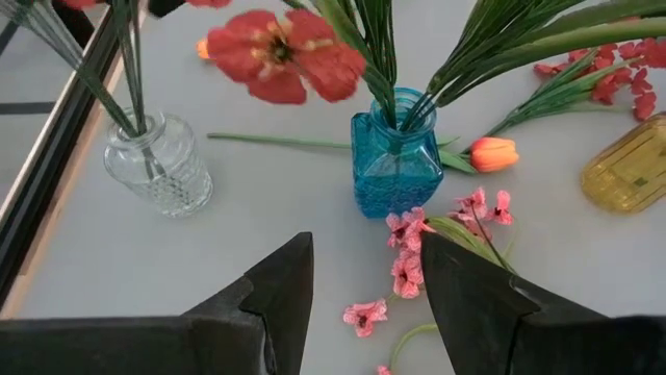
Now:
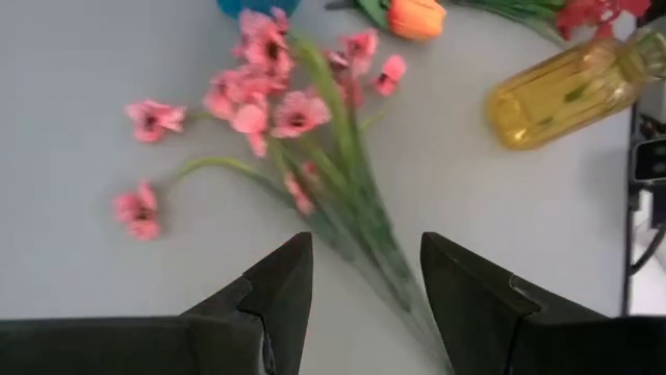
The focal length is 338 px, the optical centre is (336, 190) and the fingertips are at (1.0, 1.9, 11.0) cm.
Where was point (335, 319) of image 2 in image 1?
out of view
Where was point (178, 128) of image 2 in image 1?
[385, 318]
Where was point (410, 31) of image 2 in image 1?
[495, 167]
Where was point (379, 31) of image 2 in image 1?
[479, 182]
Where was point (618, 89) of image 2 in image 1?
out of view
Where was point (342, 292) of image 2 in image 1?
out of view
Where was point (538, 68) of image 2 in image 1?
[622, 142]
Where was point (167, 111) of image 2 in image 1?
[374, 309]
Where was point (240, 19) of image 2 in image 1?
[389, 222]
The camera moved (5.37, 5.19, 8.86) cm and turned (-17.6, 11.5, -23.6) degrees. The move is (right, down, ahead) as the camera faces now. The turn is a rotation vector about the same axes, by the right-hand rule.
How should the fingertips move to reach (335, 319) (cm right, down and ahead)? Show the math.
Match in image 1: out of view, so can't triangulate
Depth by eye ~ 23.1 cm
Right of the camera = (x - centre x) * depth / focal length = (335 - 336) * 23.1 / 338 = -0.1 cm
Down from the camera = (y - centre y) * depth / focal length = (319 - 190) * 23.1 / 338 = 8.8 cm
From the fingertips = (right, down, depth) - fingertips = (-0.1, 8.8, 23.1) - (1.0, 1.9, 11.0) = (-1.1, 6.9, 12.1) cm
Would closing now pinch that exact spot? no
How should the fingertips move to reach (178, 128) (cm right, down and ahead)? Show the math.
Match in image 1: (385, 318)
Lens distortion: small
Corrected for the turn = (385, 318) rotated by (17.6, -11.5, 23.6) degrees = (286, 206)
Disparity in x = 286 - 178 = 108 px
Pixels from centre = 286 - 336 = -50 px
Depth = (focal length * move right - pixels from centre * move ahead) / disparity = (338 * 5.37 - (-50) * 8.86) / 108 = (1815.06 - (-443)) / 108 = 2258.06 / 108 = 20.9 cm
Right of the camera = (x - centre x) * depth / focal length = (178 - 336) * 20.9 / 338 = -9.8 cm
Down from the camera = (y - centre y) * depth / focal length = (128 - 190) * 20.9 / 338 = -3.8 cm
From the fingertips = (right, down, depth) - fingertips = (-9.8, -3.8, 20.9) - (1.0, 1.9, 11.0) = (-10.8, -5.7, 9.9) cm
Would closing now pinch that exact spot? no
